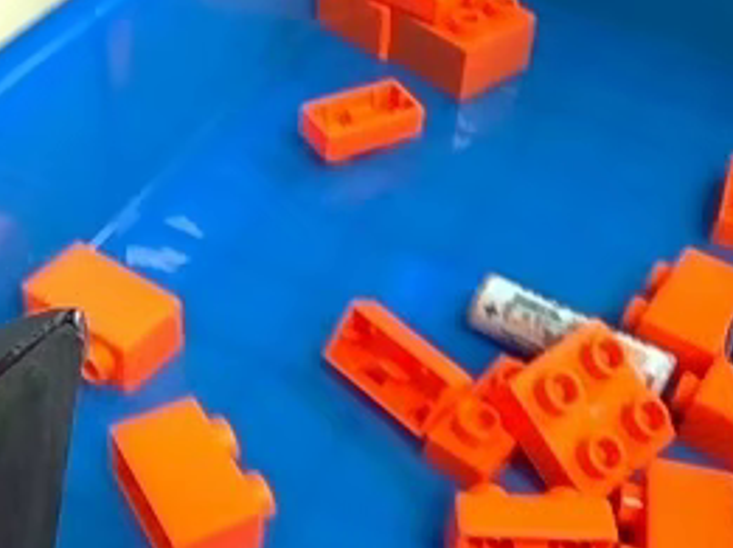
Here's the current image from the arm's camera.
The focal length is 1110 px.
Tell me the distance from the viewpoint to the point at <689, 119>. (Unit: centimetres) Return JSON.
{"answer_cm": 33.5}
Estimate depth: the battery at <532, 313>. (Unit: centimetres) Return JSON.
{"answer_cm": 25.5}
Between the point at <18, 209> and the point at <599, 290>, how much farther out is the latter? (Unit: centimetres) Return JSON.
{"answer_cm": 4.0}
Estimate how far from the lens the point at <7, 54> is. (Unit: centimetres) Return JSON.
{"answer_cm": 23.0}
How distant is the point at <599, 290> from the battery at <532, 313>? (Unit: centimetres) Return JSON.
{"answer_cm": 3.1}
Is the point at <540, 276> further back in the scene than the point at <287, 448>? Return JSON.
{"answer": true}
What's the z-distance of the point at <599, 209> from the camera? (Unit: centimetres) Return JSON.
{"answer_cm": 30.0}
